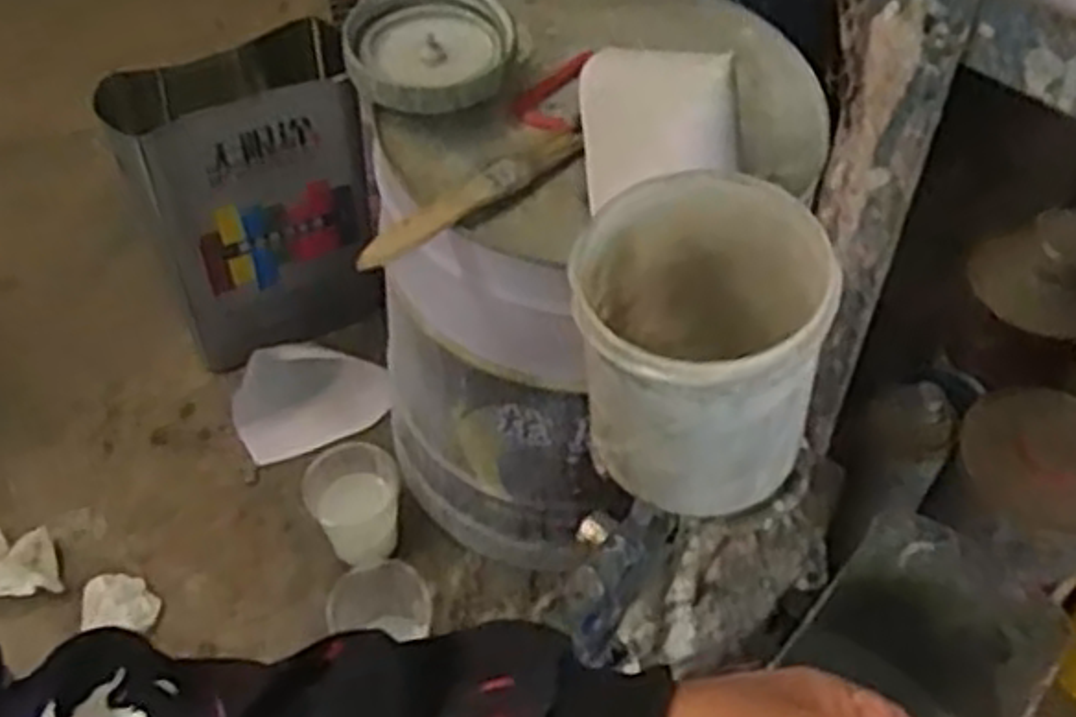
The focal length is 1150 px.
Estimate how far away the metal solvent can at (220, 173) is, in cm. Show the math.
Edge pixels: (209, 54), (291, 343)
Actual size ≈ 24.5 cm
Size in the image = sqrt((291 - 209)^2 + (343 - 54)^2) = 300 px
Distance = focal length * actual size / size in the image = 1150 * 24.5 / 300 = 93.9 cm
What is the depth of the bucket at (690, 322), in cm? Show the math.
Edge pixels: (707, 170), (705, 517)
Actual size ≈ 13.8 cm
Size in the image = sqrt((707 - 705)^2 + (517 - 170)^2) = 347 px
Distance = focal length * actual size / size in the image = 1150 * 13.8 / 347 = 45.7 cm
